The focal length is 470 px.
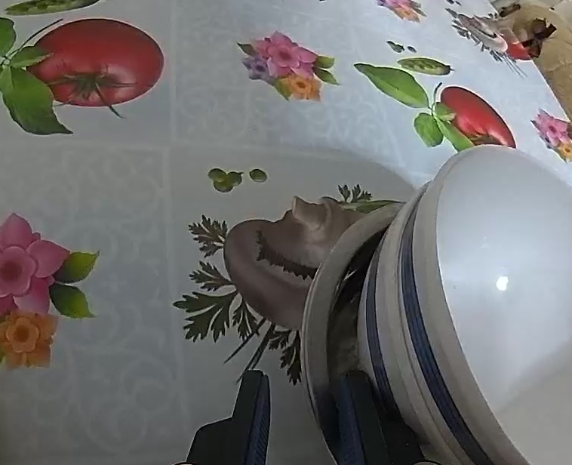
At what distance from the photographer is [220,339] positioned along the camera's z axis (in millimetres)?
161

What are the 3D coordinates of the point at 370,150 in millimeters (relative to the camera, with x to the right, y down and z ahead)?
(44, -43, 238)

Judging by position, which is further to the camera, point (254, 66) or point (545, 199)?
point (254, 66)

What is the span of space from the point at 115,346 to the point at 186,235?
5.1 cm

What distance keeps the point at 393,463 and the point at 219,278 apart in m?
0.11

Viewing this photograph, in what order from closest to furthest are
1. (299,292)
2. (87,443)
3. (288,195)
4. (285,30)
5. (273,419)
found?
(87,443) < (273,419) < (299,292) < (288,195) < (285,30)

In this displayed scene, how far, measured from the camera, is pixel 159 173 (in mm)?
184

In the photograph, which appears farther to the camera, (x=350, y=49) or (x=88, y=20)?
(x=350, y=49)

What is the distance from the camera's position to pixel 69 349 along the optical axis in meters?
0.14

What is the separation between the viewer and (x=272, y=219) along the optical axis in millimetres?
193

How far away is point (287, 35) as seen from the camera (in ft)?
0.86

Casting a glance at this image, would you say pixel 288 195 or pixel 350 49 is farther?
pixel 350 49

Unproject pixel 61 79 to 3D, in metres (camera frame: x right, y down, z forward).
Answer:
(-0.104, -0.072, 0.189)

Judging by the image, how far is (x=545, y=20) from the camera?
569 mm

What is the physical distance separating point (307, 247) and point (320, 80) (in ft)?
0.36

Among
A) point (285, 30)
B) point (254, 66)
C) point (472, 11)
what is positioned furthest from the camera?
point (472, 11)

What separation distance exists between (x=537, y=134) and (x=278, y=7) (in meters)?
0.22

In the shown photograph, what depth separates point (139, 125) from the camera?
19.2 cm

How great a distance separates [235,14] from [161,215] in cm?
14.9

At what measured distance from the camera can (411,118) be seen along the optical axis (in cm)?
26.7

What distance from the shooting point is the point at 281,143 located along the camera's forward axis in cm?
21.6

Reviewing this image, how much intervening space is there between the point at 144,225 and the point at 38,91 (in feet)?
0.28

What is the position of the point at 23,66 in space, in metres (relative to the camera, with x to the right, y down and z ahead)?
(-0.124, -0.080, 0.185)
